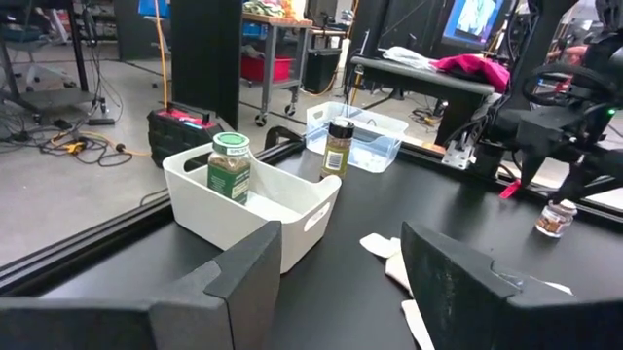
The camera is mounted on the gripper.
Straight-line range from the fingertips to the dark black lid at (341, 126): 43 centimetres.
Straight-line range from the fingertips to the green-lidded spice jar at (230, 158): 30 centimetres.
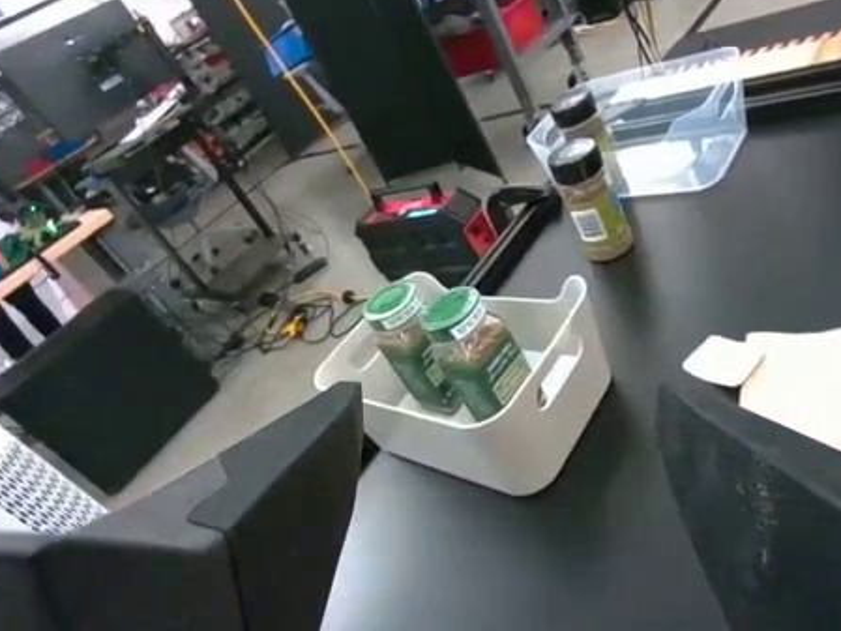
Straight-line range from the fingertips to the spice jar at (478, 352): 29 centimetres.
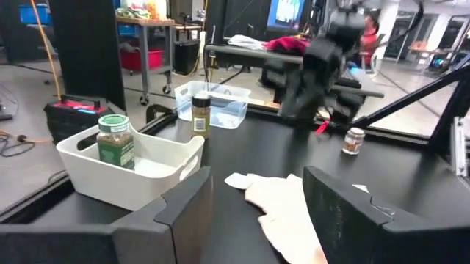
Straight-line range from the fingertips to the green-lidded jar at (114, 138): 34 centimetres.
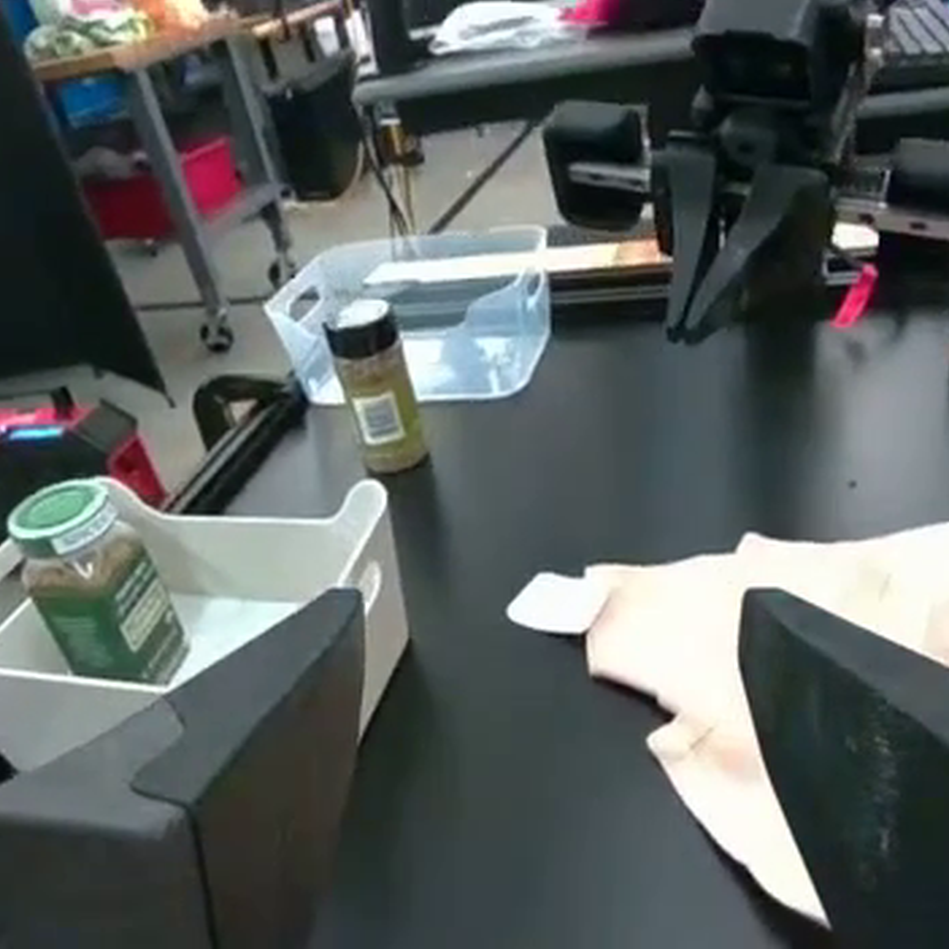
Straight-line range from the fingertips to the green-lidded jar at (93, 582): 34 centimetres.
